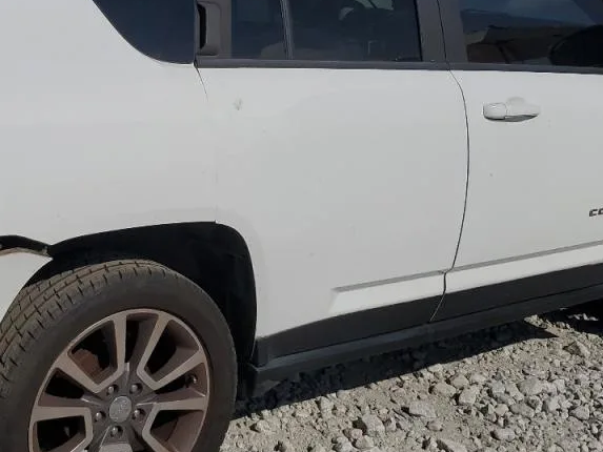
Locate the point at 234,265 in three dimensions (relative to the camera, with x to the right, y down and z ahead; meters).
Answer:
(-0.21, 0.12, 3.43)

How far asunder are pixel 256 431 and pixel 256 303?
86 centimetres

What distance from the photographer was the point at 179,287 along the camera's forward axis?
3.20 meters

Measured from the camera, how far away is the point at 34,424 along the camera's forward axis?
3042 mm

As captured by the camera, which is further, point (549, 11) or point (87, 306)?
point (549, 11)

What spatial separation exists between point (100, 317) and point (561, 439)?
2.03 metres

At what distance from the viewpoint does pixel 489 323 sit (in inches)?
169

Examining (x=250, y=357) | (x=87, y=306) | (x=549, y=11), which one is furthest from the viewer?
(x=549, y=11)

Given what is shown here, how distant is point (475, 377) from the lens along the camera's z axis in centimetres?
477

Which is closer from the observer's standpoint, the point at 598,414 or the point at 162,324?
the point at 162,324

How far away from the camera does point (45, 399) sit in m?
3.08

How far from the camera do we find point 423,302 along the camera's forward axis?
395 centimetres

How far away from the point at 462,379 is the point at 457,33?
5.01 feet

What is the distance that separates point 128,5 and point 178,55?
0.65ft

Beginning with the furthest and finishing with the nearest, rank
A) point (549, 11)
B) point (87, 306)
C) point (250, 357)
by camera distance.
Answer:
point (549, 11) → point (250, 357) → point (87, 306)

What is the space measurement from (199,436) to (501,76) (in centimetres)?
165

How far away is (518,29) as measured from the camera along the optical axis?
4.24 metres

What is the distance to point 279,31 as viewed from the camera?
3.48 meters

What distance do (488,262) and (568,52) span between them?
881 mm

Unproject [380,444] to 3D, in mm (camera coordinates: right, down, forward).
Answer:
(282, 791, 4139)

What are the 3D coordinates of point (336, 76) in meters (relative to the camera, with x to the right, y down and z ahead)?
(0.11, -0.47, 3.53)

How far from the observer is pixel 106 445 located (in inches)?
128

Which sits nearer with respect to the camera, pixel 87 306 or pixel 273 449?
pixel 87 306
